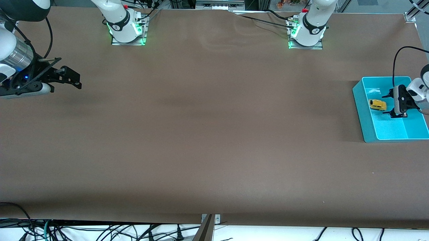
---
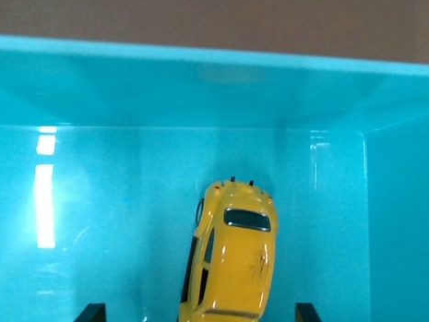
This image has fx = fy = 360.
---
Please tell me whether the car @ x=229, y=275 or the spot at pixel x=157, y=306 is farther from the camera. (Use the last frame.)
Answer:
the spot at pixel x=157, y=306
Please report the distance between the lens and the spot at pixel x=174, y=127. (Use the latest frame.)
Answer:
20.9cm
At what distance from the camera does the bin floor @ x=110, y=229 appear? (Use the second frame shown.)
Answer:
20.1cm
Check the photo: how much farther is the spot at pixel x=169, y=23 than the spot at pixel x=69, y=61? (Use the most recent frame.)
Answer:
10.0cm
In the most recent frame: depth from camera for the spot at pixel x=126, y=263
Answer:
20.4cm
